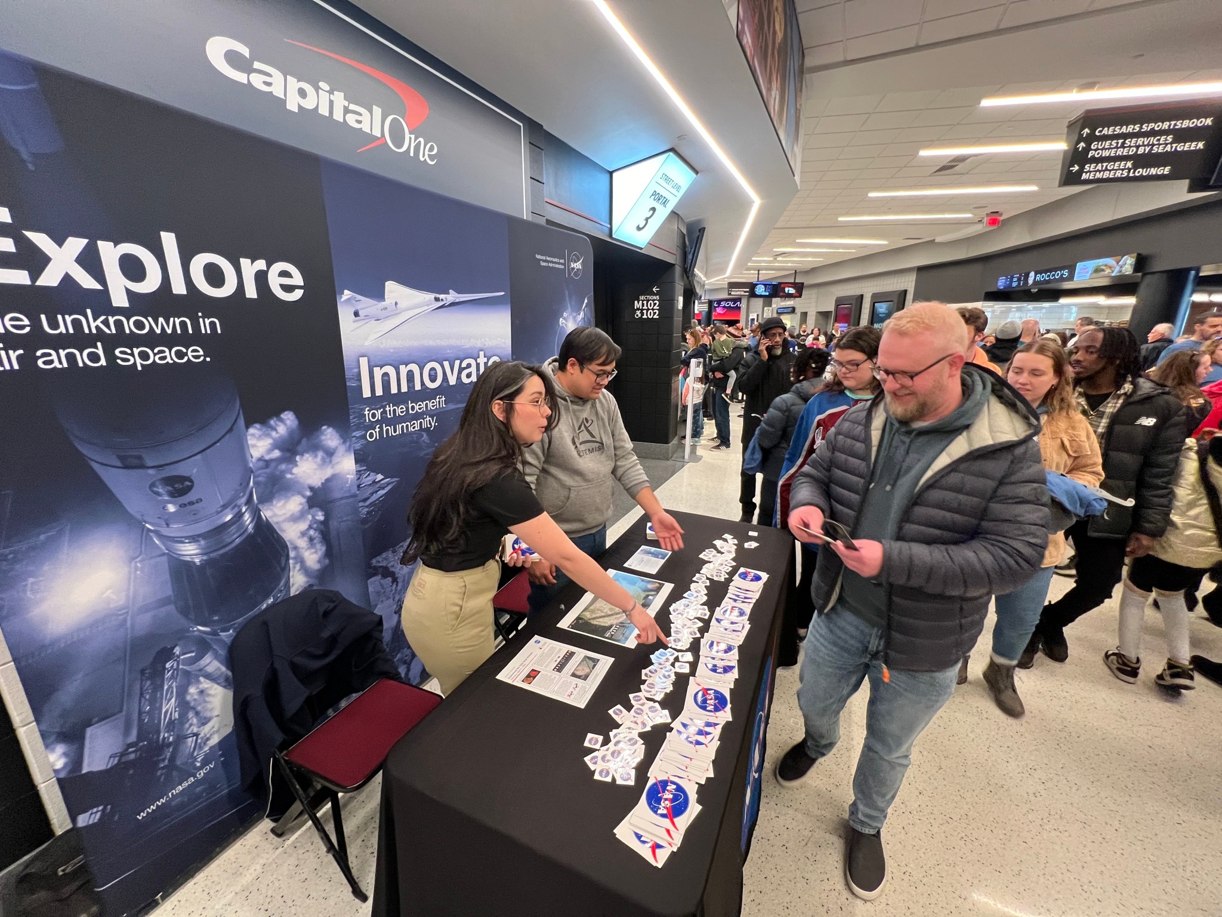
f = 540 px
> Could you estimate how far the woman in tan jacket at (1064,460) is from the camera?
Somewhere near 2.25 meters.
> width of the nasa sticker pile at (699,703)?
I'd put it at 0.26 meters.
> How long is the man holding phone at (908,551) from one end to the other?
around 1.67 meters
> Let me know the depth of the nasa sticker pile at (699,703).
The camera is 1.49 meters from the nasa sticker pile at (699,703).
